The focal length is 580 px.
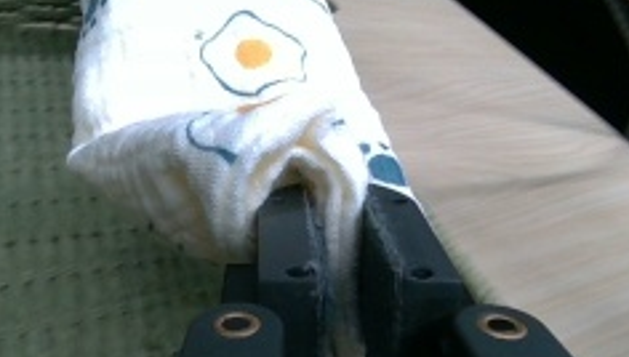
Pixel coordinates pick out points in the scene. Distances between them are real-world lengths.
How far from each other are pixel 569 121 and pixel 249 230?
1.867 ft

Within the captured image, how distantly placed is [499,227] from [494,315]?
1.181 feet

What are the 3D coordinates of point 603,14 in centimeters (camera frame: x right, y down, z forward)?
(70.6, -40.0, 146.3)

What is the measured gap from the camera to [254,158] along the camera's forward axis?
0.103 m

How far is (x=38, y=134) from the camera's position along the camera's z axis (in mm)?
317

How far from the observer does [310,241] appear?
90 mm

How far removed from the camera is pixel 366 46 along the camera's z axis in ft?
1.883

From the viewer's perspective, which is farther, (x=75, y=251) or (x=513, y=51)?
(x=513, y=51)

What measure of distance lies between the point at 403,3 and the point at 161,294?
53.7cm

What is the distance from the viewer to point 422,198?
411 mm

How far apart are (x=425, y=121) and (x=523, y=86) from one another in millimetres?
190

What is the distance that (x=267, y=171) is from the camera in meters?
0.105

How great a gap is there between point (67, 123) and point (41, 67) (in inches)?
2.27

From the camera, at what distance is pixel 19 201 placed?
0.915ft

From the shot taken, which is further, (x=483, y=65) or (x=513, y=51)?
(x=513, y=51)

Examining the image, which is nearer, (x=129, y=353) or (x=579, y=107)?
(x=129, y=353)

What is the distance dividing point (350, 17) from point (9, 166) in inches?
16.29

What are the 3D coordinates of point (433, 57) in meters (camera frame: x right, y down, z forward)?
(0.122, -0.125, 0.610)

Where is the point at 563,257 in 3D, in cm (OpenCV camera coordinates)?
(17.6, 5.6, 41.8)

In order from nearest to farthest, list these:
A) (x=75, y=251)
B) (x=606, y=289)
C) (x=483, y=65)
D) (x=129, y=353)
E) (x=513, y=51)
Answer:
1. (x=129, y=353)
2. (x=75, y=251)
3. (x=606, y=289)
4. (x=483, y=65)
5. (x=513, y=51)

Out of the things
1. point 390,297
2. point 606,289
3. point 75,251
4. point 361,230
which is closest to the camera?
point 390,297

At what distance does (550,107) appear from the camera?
2.010 feet

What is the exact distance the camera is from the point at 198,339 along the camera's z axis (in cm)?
6.7
